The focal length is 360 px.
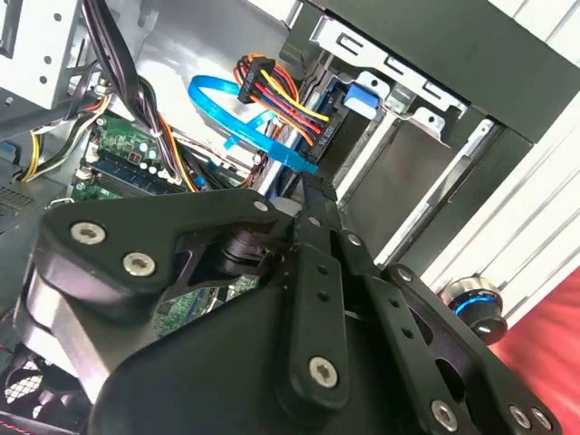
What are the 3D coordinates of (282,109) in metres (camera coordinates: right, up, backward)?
(-0.003, 0.055, -0.187)

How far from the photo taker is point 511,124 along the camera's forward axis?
0.561ft

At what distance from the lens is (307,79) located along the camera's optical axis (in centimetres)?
26.0

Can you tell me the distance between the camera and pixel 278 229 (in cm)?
11.7

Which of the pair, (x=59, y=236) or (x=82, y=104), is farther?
(x=82, y=104)

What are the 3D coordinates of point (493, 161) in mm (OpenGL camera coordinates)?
(103, 27, -178)

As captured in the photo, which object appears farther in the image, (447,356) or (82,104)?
(82,104)

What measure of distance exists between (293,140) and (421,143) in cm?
11.5

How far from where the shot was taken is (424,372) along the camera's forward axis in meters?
0.07

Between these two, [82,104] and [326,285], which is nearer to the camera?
[326,285]

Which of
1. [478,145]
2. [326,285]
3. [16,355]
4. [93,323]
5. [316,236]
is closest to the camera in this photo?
[93,323]

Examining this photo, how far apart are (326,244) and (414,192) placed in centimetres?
14.7

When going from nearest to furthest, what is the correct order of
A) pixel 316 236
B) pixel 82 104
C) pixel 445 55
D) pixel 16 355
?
pixel 316 236 < pixel 445 55 < pixel 82 104 < pixel 16 355

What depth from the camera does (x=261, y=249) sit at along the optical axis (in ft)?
0.37

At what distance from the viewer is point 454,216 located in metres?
0.19

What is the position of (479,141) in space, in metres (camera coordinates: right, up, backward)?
(0.097, 0.037, -0.180)

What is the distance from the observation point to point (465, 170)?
185mm

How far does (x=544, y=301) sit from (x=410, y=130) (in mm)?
345

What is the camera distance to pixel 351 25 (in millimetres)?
156

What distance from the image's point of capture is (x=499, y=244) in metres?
0.41

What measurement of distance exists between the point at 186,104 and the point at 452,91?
24.6cm

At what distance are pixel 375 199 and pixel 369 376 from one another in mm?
243
